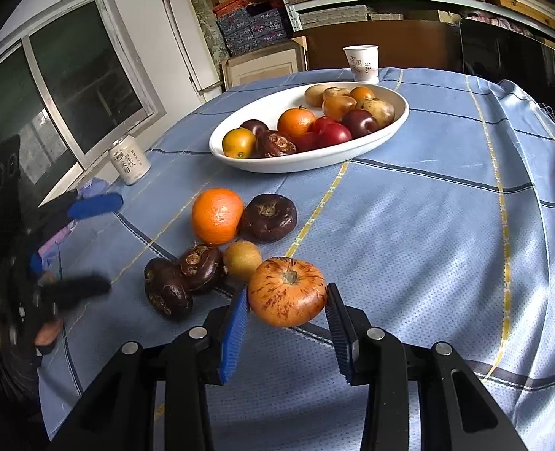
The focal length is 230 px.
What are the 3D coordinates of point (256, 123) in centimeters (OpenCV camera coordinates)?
(-2.6, -12.2, 26.0)

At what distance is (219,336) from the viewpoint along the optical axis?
8.0 centimetres

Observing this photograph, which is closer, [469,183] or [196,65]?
[469,183]

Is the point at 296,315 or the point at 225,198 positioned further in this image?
the point at 225,198

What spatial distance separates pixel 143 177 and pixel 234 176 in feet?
0.815

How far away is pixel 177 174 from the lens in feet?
1.120

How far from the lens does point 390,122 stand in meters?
0.217

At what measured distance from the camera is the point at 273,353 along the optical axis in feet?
0.410

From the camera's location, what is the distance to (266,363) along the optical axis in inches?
4.78

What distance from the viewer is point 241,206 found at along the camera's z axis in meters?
0.188

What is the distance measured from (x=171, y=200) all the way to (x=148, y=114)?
1367 mm

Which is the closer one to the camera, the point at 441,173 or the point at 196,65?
the point at 441,173

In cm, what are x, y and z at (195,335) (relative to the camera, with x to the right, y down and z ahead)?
(-3.1, 4.1, 7.8)

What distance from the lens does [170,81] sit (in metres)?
1.196

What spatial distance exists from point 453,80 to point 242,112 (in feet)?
1.508

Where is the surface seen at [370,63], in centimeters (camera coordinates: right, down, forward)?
(18.1, -32.7, 35.9)

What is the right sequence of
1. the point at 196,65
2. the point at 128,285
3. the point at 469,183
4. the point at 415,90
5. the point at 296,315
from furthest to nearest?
the point at 196,65
the point at 415,90
the point at 128,285
the point at 469,183
the point at 296,315

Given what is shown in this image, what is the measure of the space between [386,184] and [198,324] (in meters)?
0.191

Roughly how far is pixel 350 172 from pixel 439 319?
0.155 m

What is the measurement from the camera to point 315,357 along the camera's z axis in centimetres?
11.6

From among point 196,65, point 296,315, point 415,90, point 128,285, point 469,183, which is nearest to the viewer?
point 296,315

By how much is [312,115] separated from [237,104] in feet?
1.203

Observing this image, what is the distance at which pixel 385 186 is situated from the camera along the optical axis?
187 mm
